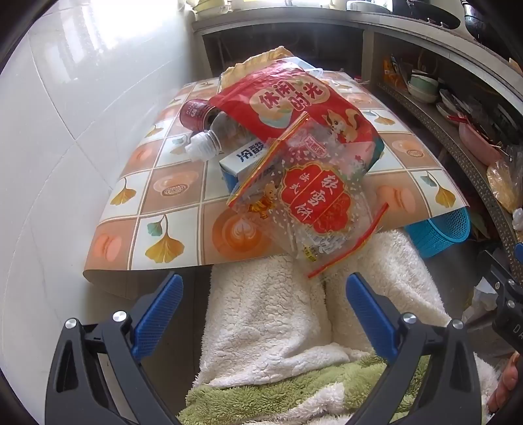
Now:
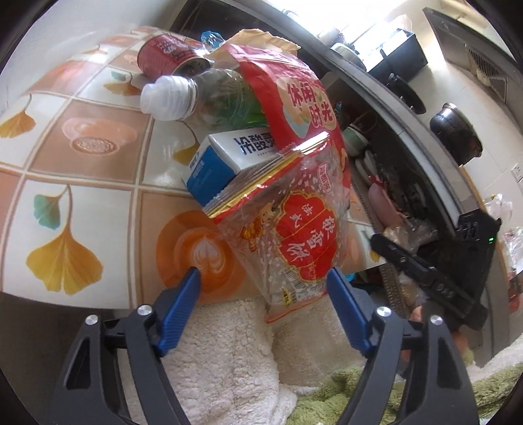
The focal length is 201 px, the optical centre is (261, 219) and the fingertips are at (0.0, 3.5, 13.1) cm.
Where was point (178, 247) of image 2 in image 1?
[224, 229]
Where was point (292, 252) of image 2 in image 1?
[302, 213]
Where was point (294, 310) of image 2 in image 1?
[331, 263]
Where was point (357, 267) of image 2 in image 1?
[418, 217]
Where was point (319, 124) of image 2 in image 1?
[305, 105]
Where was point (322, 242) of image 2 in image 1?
[325, 198]
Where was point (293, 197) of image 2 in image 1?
[290, 172]
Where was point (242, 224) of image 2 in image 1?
[247, 203]
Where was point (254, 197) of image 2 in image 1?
[252, 184]
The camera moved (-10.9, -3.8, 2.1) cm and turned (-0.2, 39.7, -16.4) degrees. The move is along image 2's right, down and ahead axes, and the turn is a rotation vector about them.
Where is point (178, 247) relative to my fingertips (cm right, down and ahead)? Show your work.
Match in image 1: (224, 229)
Lens distortion: small
Without the rotation = (224, 229) rotated by (0.2, -39.7, 16.4) degrees = (21, 189)
Disparity in x = 21 - 178 = -157 px
Pixels from centre = 21 - 261 = -240 px
Depth = (focal length * move right - pixels from centre * move ahead) / disparity = (201 * (-10.9) - (-240) * 2.1) / (-157) = (-2190.9 - (-504)) / (-157) = -1686.9 / (-157) = 10.7 cm
Right of the camera ≈ -4.8 cm
Down from the camera ≈ 1.6 cm
Offset = (right, down, depth) - fingertips = (-4.8, 1.6, 10.7) - (0.0, 3.5, 13.1) = (-4.8, -1.9, -2.4) cm
If I closed now, would that point be between the fingertips? no
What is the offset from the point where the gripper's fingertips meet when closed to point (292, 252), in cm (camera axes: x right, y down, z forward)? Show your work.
Match in image 1: (302, 213)
Lens distortion: small
Without the rotation = (302, 213) rotated by (0.2, -39.7, 16.4) degrees = (156, 203)
Disparity in x = 156 - 292 = -136 px
Pixels from centre = 156 - 261 = -105 px
Depth = (focal length * move right - pixels from centre * move ahead) / disparity = (201 * (-10.9) - (-105) * 2.1) / (-136) = (-2190.9 - (-220.5)) / (-136) = -1970.4 / (-136) = 14.5 cm
Right of the camera = (x - centre x) * depth / focal length = (292 - 261) * 14.5 / 201 = 2.2 cm
Down from the camera = (y - centre y) * depth / focal length = (252 - 219) * 14.5 / 201 = 2.4 cm
Offset = (right, down, depth) - fingertips = (2.2, 2.4, 14.5) - (0.0, 3.5, 13.1) = (2.2, -1.1, 1.4) cm
If I closed now, would that point be between the fingertips? no
